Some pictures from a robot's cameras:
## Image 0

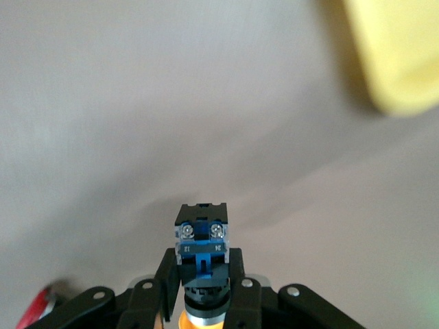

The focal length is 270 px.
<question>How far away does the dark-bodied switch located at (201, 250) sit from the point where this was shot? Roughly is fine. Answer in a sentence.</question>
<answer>The depth of the dark-bodied switch located at (201, 250) is 15 centimeters.</answer>
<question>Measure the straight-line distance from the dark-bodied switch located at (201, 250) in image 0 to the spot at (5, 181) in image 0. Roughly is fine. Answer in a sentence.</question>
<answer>A straight line from the dark-bodied switch located at (201, 250) in image 0 to the spot at (5, 181) in image 0 would be 19 centimeters long.</answer>
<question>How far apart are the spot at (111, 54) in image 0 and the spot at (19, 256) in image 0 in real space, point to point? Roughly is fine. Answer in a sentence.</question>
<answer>In the real scene, the spot at (111, 54) in image 0 and the spot at (19, 256) in image 0 are separated by 21 centimeters, point to point.</answer>
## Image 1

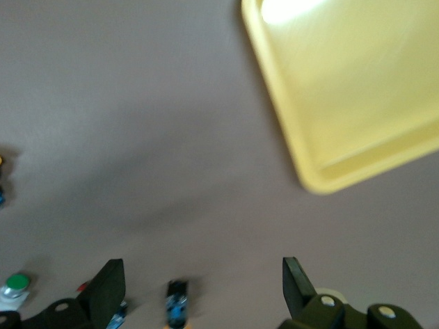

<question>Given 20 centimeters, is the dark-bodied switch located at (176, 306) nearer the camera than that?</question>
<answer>no</answer>
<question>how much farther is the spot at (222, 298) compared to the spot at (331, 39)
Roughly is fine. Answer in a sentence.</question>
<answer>The difference in camera distance, the spot at (222, 298) minus the spot at (331, 39), is 12 centimeters.</answer>
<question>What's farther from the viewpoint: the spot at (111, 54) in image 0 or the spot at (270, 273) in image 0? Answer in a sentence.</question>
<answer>Seen from the camera, of the spot at (111, 54) in image 0 and the spot at (270, 273) in image 0 the further one is the spot at (270, 273) in image 0.</answer>
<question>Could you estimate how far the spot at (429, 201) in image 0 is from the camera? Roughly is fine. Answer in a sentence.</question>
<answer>The distance from the camera to the spot at (429, 201) in image 0 comes out to 27 centimeters.</answer>
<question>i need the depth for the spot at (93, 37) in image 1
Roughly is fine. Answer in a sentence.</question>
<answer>From the lens, the spot at (93, 37) in image 1 is about 29 centimeters away.</answer>
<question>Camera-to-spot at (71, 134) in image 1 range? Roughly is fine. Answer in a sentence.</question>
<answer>In camera coordinates, the spot at (71, 134) in image 1 has a depth of 33 centimeters.</answer>
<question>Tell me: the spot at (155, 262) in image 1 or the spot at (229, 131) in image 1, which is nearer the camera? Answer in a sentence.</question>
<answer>Of the spot at (229, 131) in image 1 and the spot at (155, 262) in image 1, the one nearer the lens is the spot at (229, 131) in image 1.</answer>
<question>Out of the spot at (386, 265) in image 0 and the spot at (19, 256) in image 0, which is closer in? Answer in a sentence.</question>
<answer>From the camera's viewpoint, the closer of the spot at (386, 265) in image 0 and the spot at (19, 256) in image 0 is the spot at (19, 256) in image 0.</answer>
